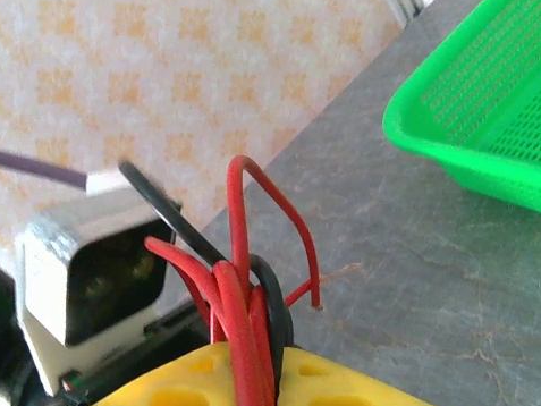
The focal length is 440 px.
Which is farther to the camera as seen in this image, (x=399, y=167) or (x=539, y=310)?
(x=399, y=167)

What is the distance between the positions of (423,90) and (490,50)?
3.40 inches

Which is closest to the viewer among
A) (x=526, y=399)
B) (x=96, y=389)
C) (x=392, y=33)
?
(x=96, y=389)

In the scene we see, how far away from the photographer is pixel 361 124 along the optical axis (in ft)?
2.020

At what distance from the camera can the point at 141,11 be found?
62.8cm

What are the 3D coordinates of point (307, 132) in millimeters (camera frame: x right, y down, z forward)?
(58, -110, 692)

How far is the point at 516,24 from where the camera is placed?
1.449 ft

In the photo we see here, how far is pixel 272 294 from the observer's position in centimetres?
8.9

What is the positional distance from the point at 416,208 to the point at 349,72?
0.429 meters

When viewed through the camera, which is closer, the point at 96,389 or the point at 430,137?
the point at 96,389

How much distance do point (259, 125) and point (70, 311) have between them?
0.651 m

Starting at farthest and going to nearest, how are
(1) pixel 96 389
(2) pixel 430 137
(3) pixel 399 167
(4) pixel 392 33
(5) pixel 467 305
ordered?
(4) pixel 392 33 → (3) pixel 399 167 → (2) pixel 430 137 → (5) pixel 467 305 → (1) pixel 96 389

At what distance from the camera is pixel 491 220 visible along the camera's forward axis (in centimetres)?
38.6

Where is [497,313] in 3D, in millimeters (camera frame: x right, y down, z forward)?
(168, 82, 329)

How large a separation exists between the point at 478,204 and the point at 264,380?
38.7 cm

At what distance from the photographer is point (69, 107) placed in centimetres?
62.7

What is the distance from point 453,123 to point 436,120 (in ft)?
0.071

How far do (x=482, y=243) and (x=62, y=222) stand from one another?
0.347m

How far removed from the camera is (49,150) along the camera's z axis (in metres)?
0.632

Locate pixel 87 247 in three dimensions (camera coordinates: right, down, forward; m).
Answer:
(-0.052, 0.013, 0.126)

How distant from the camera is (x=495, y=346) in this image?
0.315 metres

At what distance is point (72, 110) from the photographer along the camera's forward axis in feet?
2.064
